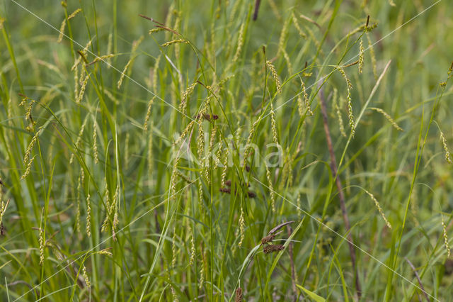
1. How broad is the reddish brown stem at (339, 189)? Use a full sentence.
Side to side, the width of the reddish brown stem at (339, 189) is about 0.4 cm.
2. How long is the pale yellow spikelet at (349, 100)? Use a full sentence.
The estimate for the length of the pale yellow spikelet at (349, 100) is 4.1 cm.
3. Tell me how far into the scene the pale yellow spikelet at (349, 100) sits, measured from the camera. Use a full sentence.
The pale yellow spikelet at (349, 100) appears at a camera distance of 41.5 cm.
4. depth of the reddish brown stem at (339, 189)
Use a full sentence.
Along the camera's viewing axis, the reddish brown stem at (339, 189) is 55.6 cm out.
